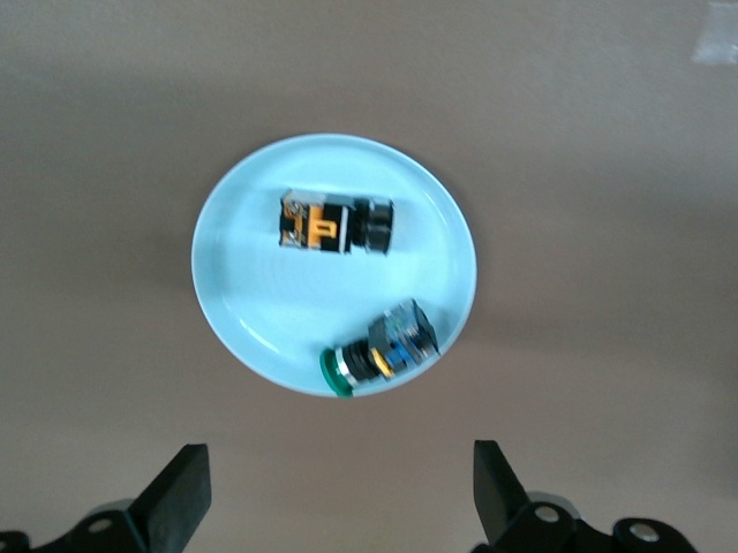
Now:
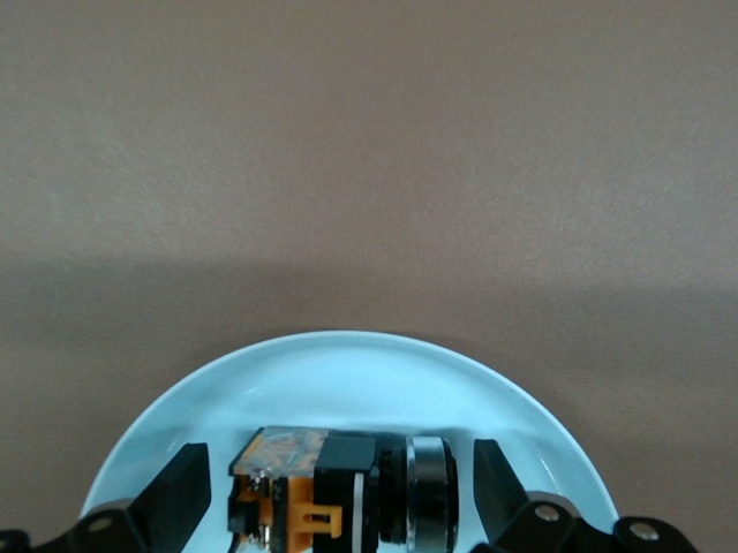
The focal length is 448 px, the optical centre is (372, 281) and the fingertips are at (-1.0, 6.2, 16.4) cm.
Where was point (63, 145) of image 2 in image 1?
out of view
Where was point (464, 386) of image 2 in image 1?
[405, 174]
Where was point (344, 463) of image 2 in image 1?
[338, 202]
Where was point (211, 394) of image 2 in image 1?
[261, 168]
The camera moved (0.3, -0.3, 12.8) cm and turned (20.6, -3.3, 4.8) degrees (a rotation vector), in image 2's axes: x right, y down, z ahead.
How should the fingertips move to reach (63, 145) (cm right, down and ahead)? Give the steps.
Match in image 1: out of view, so can't triangulate
Depth ~ 15.9 cm
Right of the camera ~ -11.1 cm
Down from the camera ~ -4.9 cm
Offset = (right, down, depth) - fingertips = (-11.1, -4.9, 15.9) - (-1.0, 6.2, 16.4) = (-10.1, -11.1, -0.5) cm
Between the fingers? no
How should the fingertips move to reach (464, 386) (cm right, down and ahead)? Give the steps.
Match in image 1: (405, 174)
Lens distortion: small
With the camera's turn undone = (405, 174) rotated by (-20.6, 3.3, -4.8) degrees = (428, 334)
Shift in y = 334 - 386 = -52 px
Pixels from centre = 334 - 281 = 53 px
Depth = (focal length * move down - pixels from centre * move ahead) / shift = (448 * (-0.3) - 53 * 12.8) / (-52) = (-134.4 - 678.4) / (-52) = -812.8 / (-52) = 15.6 cm
Right of the camera = (x - centre x) * depth / focal length = (464 - 372) * 15.6 / 448 = 3.2 cm
Down from the camera = (y - centre y) * depth / focal length = (386 - 281) * 15.6 / 448 = 3.7 cm
Offset = (right, down, depth) - fingertips = (3.2, 3.7, 15.6) - (-1.0, 6.2, 16.4) = (4.2, -2.5, -0.8) cm
Between the fingers? no
